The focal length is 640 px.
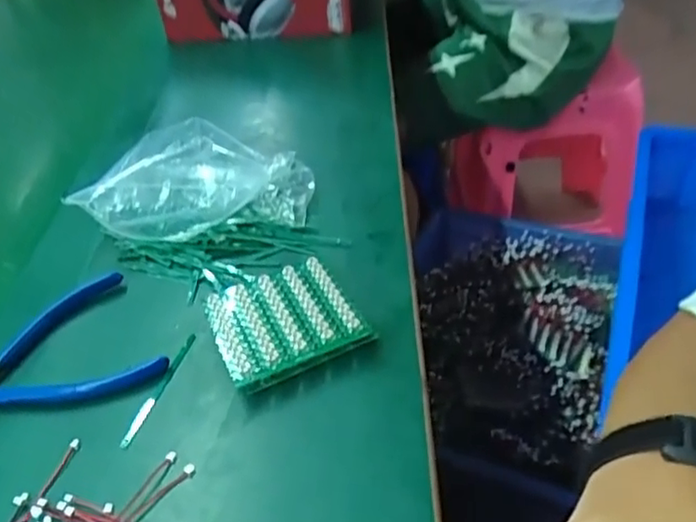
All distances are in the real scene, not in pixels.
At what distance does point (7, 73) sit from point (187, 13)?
2.107ft

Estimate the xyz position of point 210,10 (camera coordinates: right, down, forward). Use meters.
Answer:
(-0.175, -0.319, 0.811)

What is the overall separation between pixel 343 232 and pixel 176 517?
0.240 m

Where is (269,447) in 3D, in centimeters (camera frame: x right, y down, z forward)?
(-4.5, 10.5, 36.0)

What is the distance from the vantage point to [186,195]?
0.527 metres

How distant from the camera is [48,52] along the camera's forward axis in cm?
133.5

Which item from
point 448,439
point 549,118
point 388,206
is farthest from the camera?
point 549,118

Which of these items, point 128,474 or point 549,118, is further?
point 549,118

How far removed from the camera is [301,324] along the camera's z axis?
401 mm

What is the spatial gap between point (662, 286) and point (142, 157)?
2.858 feet

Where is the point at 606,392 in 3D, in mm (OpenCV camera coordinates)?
(365, 185, 900)

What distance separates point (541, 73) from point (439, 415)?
65.9 cm

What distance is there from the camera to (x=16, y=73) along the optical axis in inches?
50.72

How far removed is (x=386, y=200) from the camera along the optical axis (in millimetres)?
520

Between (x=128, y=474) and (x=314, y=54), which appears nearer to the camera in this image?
(x=128, y=474)

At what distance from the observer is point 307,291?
1.397 ft

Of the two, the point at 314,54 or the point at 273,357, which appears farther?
the point at 314,54

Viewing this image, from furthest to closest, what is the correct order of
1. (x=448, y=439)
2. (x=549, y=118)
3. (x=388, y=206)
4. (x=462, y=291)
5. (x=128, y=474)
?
(x=549, y=118) > (x=462, y=291) > (x=448, y=439) > (x=388, y=206) > (x=128, y=474)

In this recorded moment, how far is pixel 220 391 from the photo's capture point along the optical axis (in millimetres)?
388

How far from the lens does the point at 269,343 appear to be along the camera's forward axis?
391 millimetres

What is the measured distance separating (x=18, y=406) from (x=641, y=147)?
3.032 feet

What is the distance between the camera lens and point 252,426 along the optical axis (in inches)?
14.49

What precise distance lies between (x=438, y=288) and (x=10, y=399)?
671 mm
